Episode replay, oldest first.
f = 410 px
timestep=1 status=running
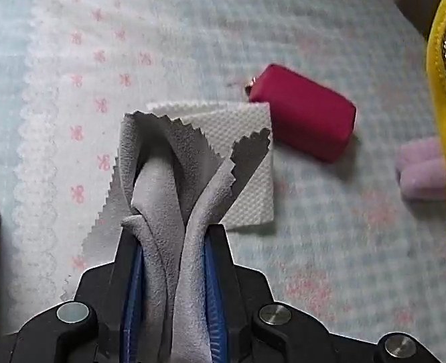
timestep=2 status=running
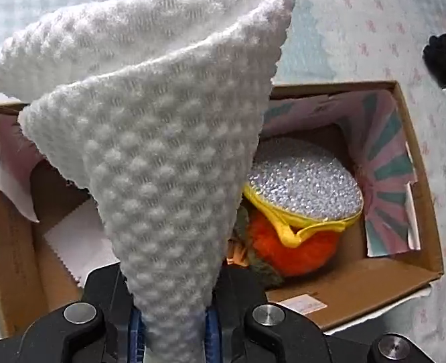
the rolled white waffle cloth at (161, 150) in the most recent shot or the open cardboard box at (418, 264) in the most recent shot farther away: open cardboard box
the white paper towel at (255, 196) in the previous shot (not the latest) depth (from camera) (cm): 33.9
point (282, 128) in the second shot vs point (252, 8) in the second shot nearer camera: point (252, 8) in the second shot
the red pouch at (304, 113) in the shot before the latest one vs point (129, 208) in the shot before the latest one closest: point (129, 208) in the shot before the latest one
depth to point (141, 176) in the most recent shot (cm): 7.0
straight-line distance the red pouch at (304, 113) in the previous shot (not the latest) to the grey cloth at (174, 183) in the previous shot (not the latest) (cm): 27.0
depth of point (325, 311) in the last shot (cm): 27.8
